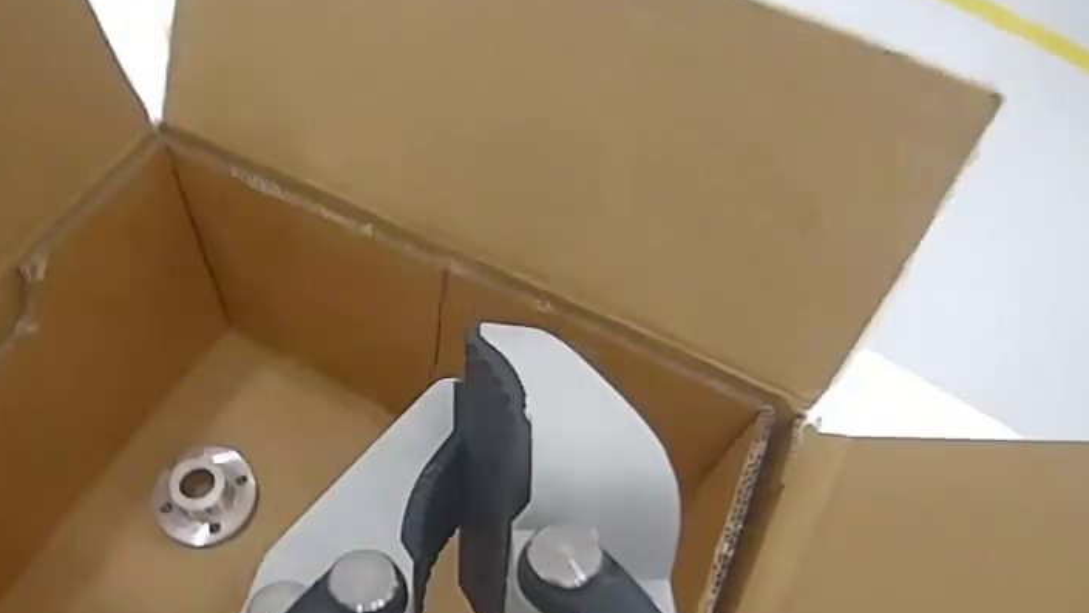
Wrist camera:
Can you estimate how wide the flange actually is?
5.6 cm
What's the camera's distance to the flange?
39.0 cm
